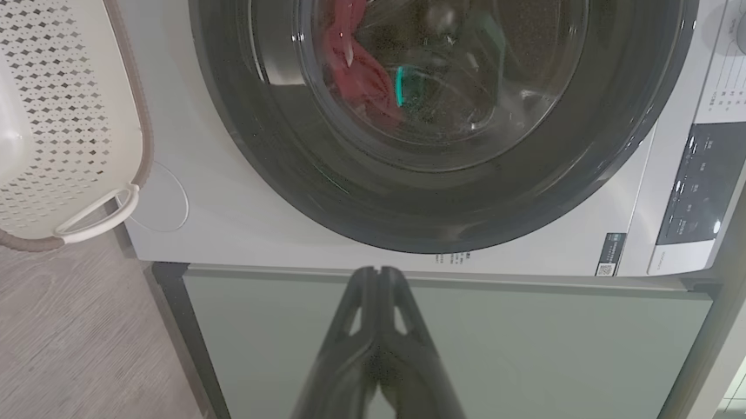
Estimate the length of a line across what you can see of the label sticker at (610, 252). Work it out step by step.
True size: about 6.2 cm
Edges: (604, 275), (617, 233)
Apparent size = sqrt((617 - 604)^2 + (275 - 233)^2) = 44 px
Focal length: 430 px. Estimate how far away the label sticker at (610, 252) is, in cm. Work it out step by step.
Depth = focal length * true size / apparent size = 430 * 6.2 / 44 = 60.6 cm
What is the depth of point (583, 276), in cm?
61.2
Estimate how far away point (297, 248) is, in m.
0.625
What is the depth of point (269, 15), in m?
0.450
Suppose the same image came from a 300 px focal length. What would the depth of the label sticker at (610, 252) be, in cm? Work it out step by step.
Depth = focal length * true size / apparent size = 300 * 6.2 / 44 = 42.3 cm
